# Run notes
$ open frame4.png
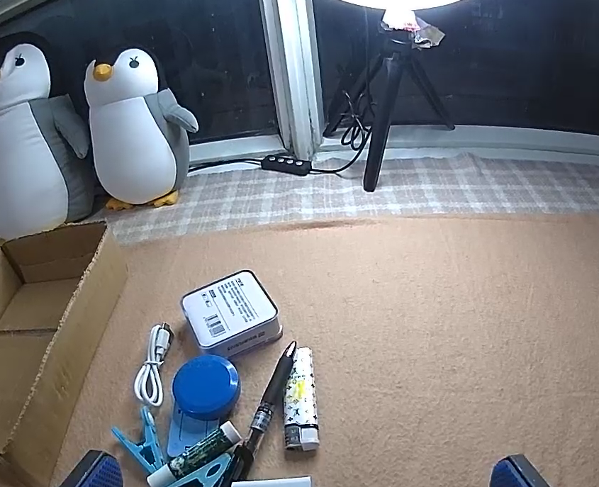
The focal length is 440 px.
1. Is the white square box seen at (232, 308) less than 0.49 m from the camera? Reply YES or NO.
YES.
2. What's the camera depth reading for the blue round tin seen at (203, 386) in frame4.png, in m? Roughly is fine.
~0.30 m.
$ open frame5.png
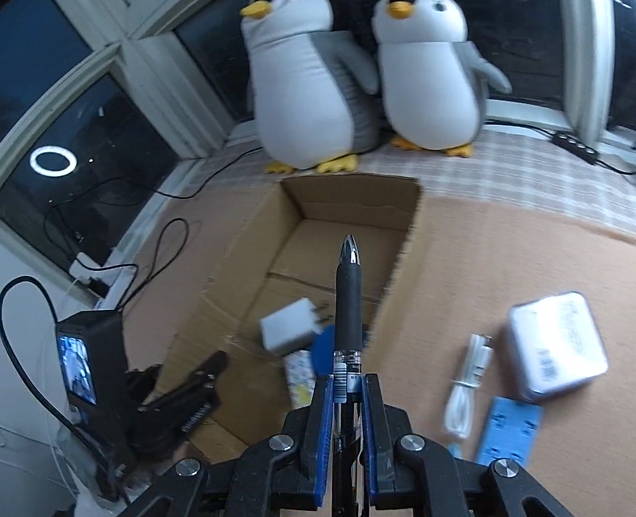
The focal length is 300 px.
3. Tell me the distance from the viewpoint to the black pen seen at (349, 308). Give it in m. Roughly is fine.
~0.13 m.
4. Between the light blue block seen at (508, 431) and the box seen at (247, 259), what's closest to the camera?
The light blue block.
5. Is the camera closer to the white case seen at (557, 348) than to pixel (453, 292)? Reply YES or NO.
YES.
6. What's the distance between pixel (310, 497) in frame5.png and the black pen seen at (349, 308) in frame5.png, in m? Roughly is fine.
~0.08 m.
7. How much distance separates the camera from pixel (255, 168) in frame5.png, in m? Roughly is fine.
~0.52 m.
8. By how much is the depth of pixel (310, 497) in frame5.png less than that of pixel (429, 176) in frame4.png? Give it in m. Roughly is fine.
0.49 m.
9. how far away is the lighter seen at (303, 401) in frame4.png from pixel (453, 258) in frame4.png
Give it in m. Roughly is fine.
~0.21 m.
